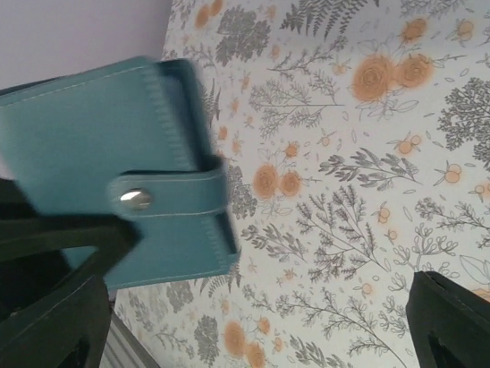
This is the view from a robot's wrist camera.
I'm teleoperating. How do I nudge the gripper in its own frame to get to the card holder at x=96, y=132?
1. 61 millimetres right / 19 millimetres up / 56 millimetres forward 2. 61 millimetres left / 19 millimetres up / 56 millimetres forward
2. 61 millimetres left / 19 millimetres up / 56 millimetres forward

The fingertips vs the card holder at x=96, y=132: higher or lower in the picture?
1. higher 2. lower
2. lower

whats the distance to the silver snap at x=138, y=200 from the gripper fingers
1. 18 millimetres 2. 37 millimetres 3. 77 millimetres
3. 77 millimetres

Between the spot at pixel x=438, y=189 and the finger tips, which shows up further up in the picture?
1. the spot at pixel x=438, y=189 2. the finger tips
1. the spot at pixel x=438, y=189

